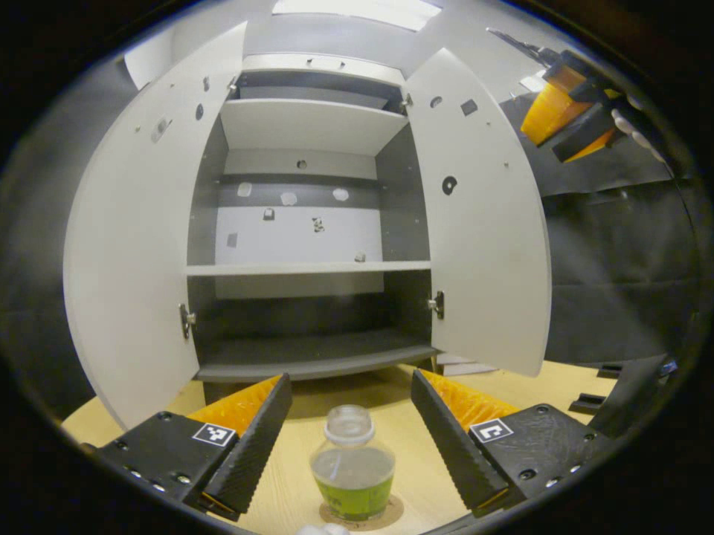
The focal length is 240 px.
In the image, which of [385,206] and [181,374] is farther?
[385,206]

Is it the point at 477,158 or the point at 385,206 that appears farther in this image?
the point at 385,206

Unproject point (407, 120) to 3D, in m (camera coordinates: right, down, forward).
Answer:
(0.136, -0.440, 0.505)

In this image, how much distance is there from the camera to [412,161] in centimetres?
50.8

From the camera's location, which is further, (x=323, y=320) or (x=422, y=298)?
(x=323, y=320)

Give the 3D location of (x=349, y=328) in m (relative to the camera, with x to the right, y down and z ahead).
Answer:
(-0.019, 0.188, 0.631)

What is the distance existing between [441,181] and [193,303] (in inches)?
20.02

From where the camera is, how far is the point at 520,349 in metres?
0.25

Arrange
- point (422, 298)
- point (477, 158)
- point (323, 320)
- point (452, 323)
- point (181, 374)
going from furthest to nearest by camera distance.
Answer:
point (323, 320), point (422, 298), point (452, 323), point (477, 158), point (181, 374)

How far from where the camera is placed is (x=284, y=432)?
0.32 m

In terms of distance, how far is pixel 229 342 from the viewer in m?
0.47

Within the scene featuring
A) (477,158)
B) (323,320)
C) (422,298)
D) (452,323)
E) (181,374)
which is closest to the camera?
(181,374)

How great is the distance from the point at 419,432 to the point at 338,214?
0.64 m

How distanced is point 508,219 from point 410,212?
0.29 meters

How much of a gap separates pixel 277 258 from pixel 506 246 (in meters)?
0.53

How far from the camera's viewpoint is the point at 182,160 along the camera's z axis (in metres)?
0.24

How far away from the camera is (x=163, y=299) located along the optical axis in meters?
0.22

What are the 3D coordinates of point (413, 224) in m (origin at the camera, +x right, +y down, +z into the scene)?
(0.132, -0.115, 0.532)

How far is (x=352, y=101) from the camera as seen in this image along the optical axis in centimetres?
57.5

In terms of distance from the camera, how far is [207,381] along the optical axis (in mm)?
287

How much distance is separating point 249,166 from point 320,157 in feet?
0.73

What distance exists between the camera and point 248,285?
535 mm

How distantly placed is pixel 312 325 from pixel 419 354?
29.7cm
